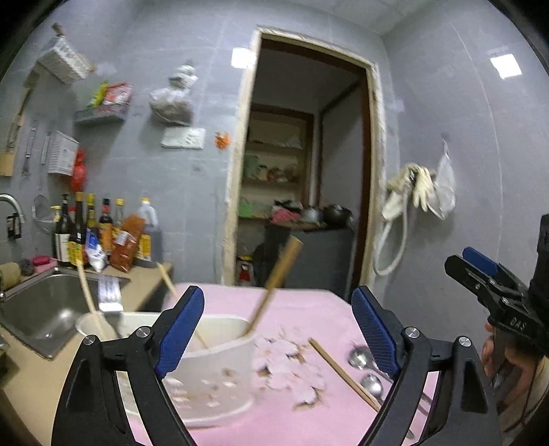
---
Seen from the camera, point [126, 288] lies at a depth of 460 mm.
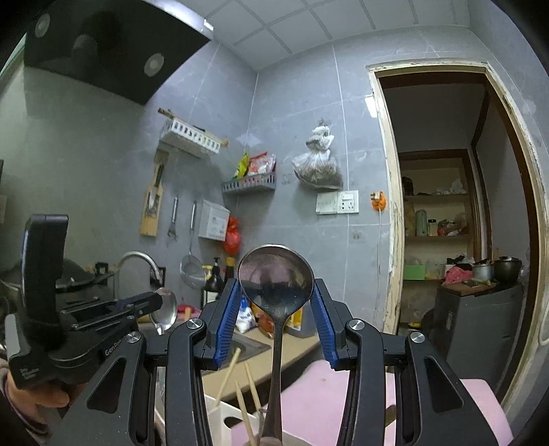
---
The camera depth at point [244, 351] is 533 mm.
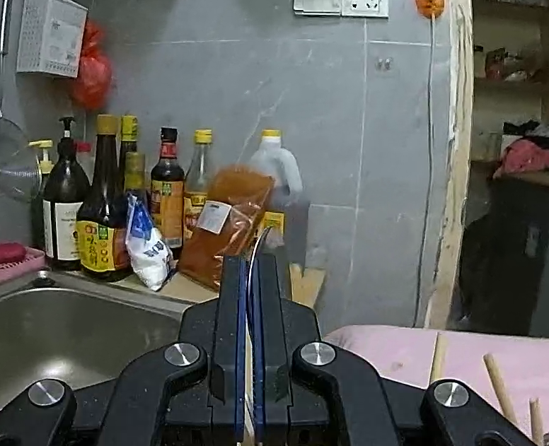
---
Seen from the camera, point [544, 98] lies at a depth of 1767 mm.
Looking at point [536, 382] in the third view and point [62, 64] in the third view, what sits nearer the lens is point [536, 382] in the third view.
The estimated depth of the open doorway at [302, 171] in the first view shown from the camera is 2166 mm.
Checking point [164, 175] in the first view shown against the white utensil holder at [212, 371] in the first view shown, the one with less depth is the white utensil holder at [212, 371] in the first view shown.
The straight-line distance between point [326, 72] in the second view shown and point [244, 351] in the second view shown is 1314 mm.
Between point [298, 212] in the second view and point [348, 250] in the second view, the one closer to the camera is point [348, 250] in the second view.
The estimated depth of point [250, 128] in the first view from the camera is 2044 mm.
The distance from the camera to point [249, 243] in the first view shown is 2134 mm.
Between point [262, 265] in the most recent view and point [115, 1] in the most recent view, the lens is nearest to point [262, 265] in the most recent view.
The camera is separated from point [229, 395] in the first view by 162 mm.
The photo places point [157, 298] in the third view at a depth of 619 mm.
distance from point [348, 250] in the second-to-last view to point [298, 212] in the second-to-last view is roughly 261 mm
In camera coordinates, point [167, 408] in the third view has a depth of 74 mm.
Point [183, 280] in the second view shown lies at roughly 817 mm from the camera.
